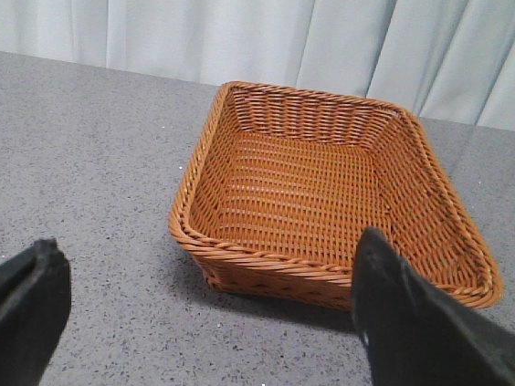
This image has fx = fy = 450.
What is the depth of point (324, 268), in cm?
30.2
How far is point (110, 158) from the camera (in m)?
0.514
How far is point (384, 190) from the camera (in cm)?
49.5
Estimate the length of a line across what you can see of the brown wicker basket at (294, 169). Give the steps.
Real size ≈ 24.1 cm
Opposite edges: (183, 179), (471, 220)
Size in pixels = √((471 - 183)² + (220 - 179)²) = 291 px
